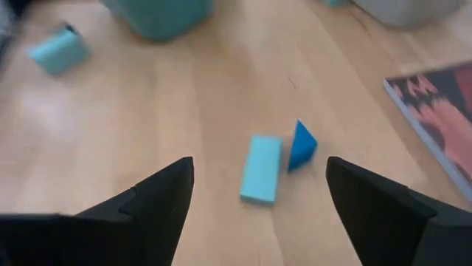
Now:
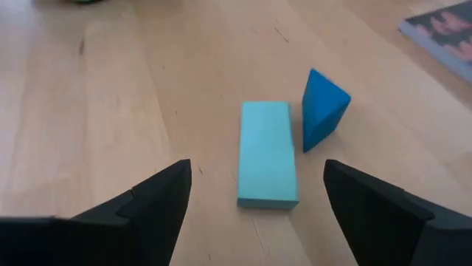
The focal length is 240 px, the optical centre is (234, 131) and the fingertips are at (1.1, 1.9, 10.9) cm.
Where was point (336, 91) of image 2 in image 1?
[309, 138]
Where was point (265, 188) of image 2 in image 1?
[255, 192]
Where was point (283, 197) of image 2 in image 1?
[266, 198]
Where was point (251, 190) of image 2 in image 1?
[248, 191]
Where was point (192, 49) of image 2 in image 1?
[227, 88]
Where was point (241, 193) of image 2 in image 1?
[242, 192]
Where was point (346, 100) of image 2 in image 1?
[313, 145]
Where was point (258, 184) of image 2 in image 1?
[252, 189]
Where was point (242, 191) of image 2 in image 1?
[243, 191]
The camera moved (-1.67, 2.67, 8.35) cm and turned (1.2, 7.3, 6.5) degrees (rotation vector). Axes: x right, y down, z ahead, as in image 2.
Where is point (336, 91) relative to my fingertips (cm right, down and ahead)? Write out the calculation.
In image 1: (309, 138)
Lens distortion: small
Without the rotation = (309, 138) rotated by (-1.2, -7.3, -6.5) degrees = (277, 136)
Shift in x = 277 - 336 = -59 px
Pixels from centre = 277 - 234 = 43 px
Depth = (focal length * move right - pixels from centre * move ahead) / shift = (240 * (-1.67) - 43 * 8.35) / (-59) = (-400.8 - 359.05) / (-59) = -759.85 / (-59) = 12.9 cm
Right of the camera = (x - centre x) * depth / focal length = (336 - 234) * 12.9 / 240 = 5.5 cm
Down from the camera = (y - centre y) * depth / focal length = (91 - 131) * 12.9 / 240 = -2.1 cm
Offset = (right, down, depth) - fingertips = (5.5, -2.1, 12.9) - (1.1, 1.9, 10.9) = (4.4, -4.0, 2.0) cm
Is that point where the fingertips would close? no
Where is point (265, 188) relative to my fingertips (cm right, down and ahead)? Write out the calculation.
In image 1: (255, 192)
Lens distortion: small
Without the rotation = (255, 192) rotated by (-1.2, -7.3, -6.5) degrees = (232, 196)
Shift in x = 232 - 265 = -33 px
Pixels from centre = 232 - 234 = -2 px
Depth = (focal length * move right - pixels from centre * move ahead) / shift = (240 * (-1.67) - (-2) * 8.35) / (-33) = (-400.8 - (-16.7)) / (-33) = -384.1 / (-33) = 11.6 cm
Right of the camera = (x - centre x) * depth / focal length = (265 - 234) * 11.6 / 240 = 1.5 cm
Down from the camera = (y - centre y) * depth / focal length = (188 - 131) * 11.6 / 240 = 2.8 cm
Offset = (right, down, depth) - fingertips = (1.5, 2.8, 11.6) - (1.1, 1.9, 10.9) = (0.4, 0.9, 0.7) cm
Is that point where the fingertips would close? maybe
